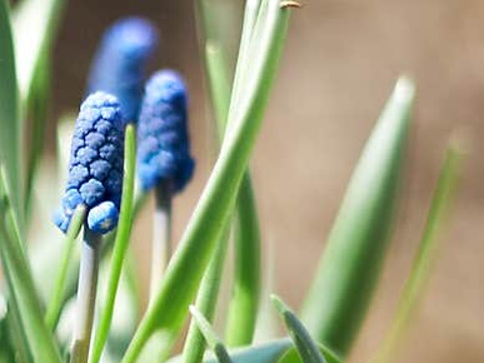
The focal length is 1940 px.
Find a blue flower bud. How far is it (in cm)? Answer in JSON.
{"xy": [95, 165], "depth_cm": 25.7}
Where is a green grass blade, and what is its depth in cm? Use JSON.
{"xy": [223, 177], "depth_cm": 25.0}
